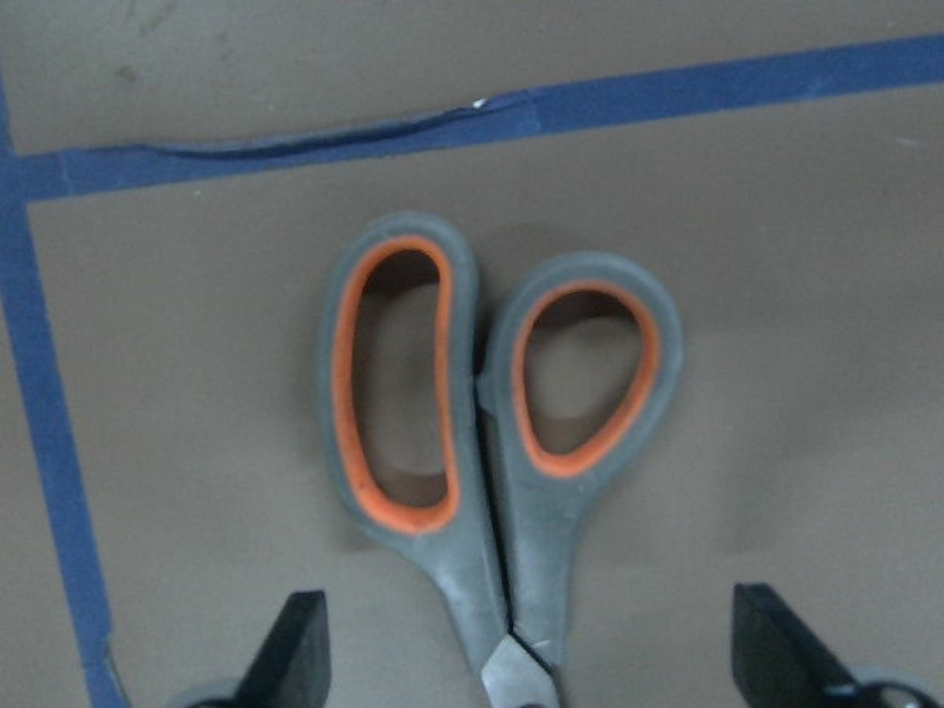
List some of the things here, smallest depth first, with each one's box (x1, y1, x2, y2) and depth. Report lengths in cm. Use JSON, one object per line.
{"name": "blue tape", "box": [0, 34, 944, 708], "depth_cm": 14.5}
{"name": "gray orange scissors", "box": [317, 212, 683, 708], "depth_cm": 15.7}

